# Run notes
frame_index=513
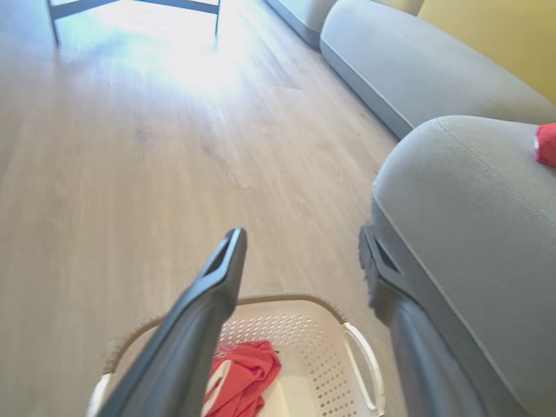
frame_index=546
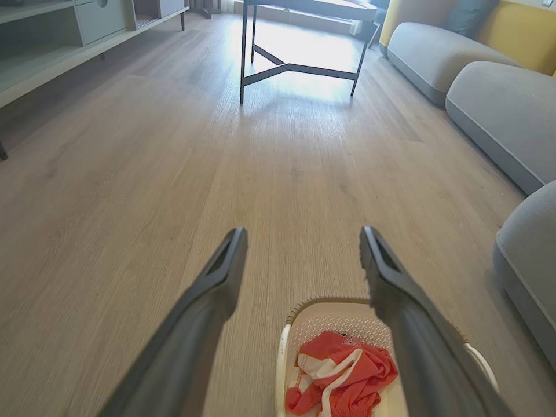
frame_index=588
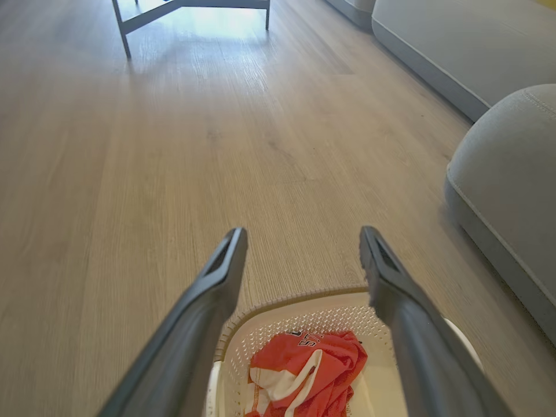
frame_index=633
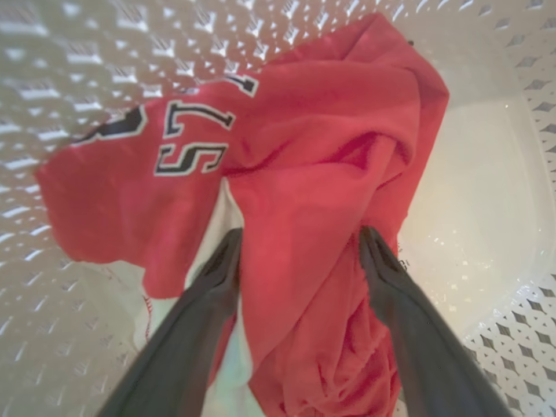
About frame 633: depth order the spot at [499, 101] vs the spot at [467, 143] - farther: spot at [467, 143]
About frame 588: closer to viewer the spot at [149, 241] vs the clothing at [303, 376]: clothing at [303, 376]
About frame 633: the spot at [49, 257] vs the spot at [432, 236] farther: spot at [432, 236]
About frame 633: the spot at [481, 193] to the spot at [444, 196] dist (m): 0.024
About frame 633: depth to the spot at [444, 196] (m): 0.158
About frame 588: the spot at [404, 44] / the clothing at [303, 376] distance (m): 1.385
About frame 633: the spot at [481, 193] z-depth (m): 0.156
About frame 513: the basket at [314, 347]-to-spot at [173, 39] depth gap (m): 0.831
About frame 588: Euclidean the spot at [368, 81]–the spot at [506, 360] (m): 1.071
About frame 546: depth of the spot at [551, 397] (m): 0.494
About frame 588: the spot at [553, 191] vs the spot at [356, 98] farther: spot at [356, 98]
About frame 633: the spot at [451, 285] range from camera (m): 0.170
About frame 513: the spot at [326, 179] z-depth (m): 0.868
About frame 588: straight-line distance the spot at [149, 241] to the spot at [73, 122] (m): 0.491
